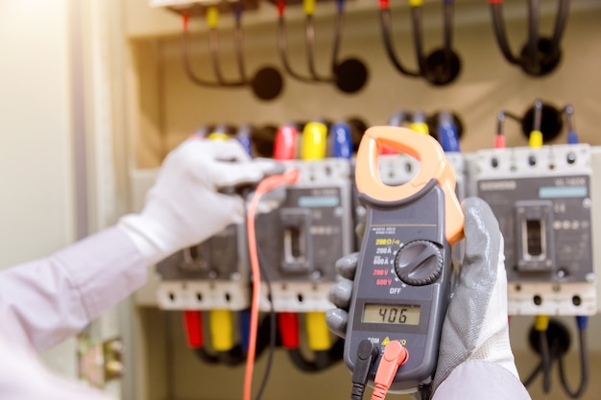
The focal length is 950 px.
How wide is the rotary selector dial, for grasping purposes in cm? No need to be exact. Digits only.

4

What's nearer the camera in this picture, the white glove at (x=477, y=299) or the black cable at (x=239, y=42)?

white glove

